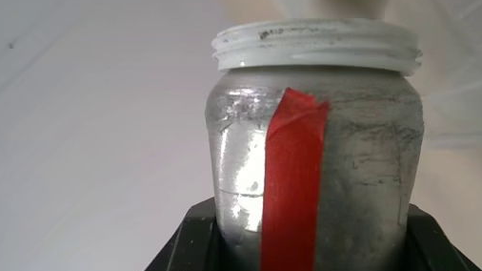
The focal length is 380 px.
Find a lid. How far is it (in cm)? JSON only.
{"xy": [370, 43], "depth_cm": 6.3}
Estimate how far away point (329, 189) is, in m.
0.063
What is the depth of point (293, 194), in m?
0.064
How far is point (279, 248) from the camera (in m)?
0.066
